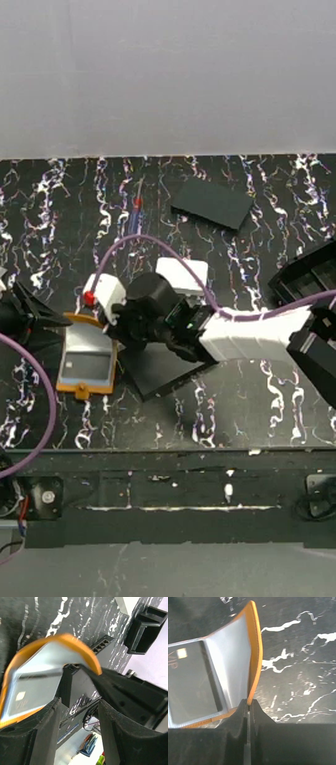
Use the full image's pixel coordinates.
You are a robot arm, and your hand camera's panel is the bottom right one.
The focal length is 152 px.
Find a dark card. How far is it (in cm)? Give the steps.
Pixel: (188, 681)
Opposite edges: (181, 645), (198, 718)
Size in pixels = sqrt((198 - 181)^2 + (718 - 645)^2) = 75 px
Physical size ≈ 8.6 cm
Depth = focal length * physical size / size in pixels = 152 * 8.6 / 75 = 17.4 cm
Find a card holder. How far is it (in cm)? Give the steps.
Pixel: (234, 660)
Opposite edges: (185, 640), (220, 719)
Size in pixels = sqrt((220 - 185)^2 + (719 - 640)^2) = 86 px
Physical size ≈ 10.1 cm
Depth = focal length * physical size / size in pixels = 152 * 10.1 / 86 = 17.9 cm
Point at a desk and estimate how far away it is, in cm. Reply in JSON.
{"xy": [330, 649], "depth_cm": 20.4}
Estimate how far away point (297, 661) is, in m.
0.199
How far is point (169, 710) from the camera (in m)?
0.164
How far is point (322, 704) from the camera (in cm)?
19.5
